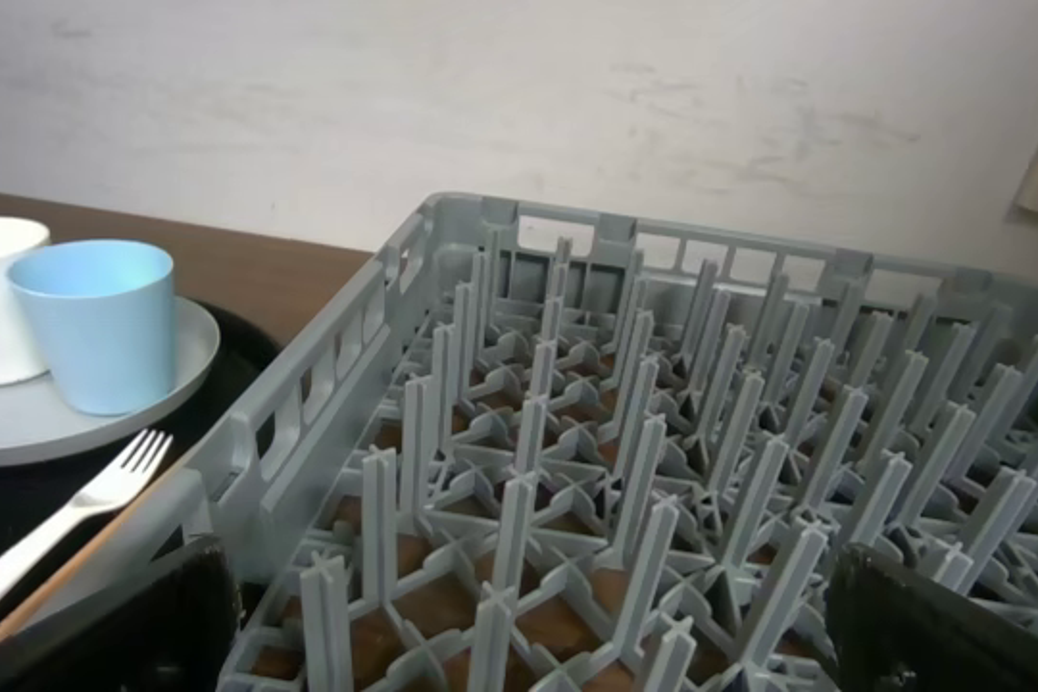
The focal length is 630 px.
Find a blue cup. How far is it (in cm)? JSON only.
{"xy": [116, 310], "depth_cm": 32.8}
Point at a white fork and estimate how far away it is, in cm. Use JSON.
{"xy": [120, 481], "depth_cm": 31.9}
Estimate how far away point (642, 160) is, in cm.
57.3
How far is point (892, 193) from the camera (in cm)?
55.4
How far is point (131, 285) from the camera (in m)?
0.370
